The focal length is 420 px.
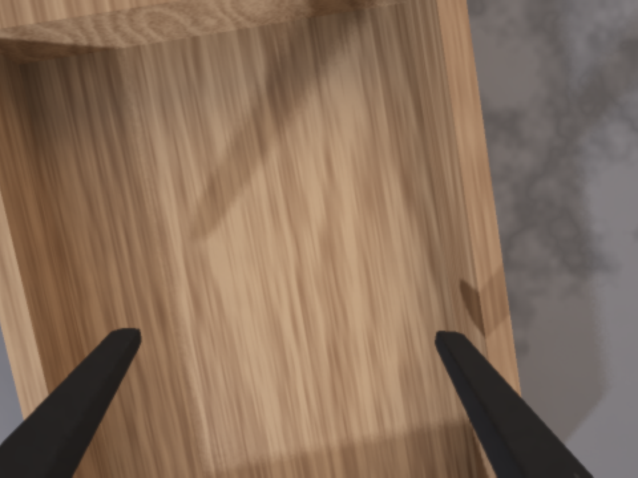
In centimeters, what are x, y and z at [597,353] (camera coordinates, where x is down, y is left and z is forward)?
(3.4, -8.2, 12.5)

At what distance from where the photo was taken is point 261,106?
0.109 m

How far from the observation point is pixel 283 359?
0.114 m

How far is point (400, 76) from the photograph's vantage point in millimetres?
111

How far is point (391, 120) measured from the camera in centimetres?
11.2

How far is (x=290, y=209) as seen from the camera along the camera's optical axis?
11.1cm

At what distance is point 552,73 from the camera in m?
0.118

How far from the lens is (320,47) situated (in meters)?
0.109

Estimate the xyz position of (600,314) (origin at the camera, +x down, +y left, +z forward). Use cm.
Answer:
(2.2, -8.2, 12.5)

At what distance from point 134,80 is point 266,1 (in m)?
0.039

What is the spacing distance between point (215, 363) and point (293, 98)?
0.074 m

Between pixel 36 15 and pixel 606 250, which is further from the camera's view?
pixel 606 250

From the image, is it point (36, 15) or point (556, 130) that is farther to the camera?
point (556, 130)

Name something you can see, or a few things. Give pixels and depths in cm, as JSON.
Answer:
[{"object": "tray", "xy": [237, 223], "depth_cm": 11.0}]

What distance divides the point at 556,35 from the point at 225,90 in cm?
9.2

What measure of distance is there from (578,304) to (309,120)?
94mm

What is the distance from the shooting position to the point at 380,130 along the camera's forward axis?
0.112 meters
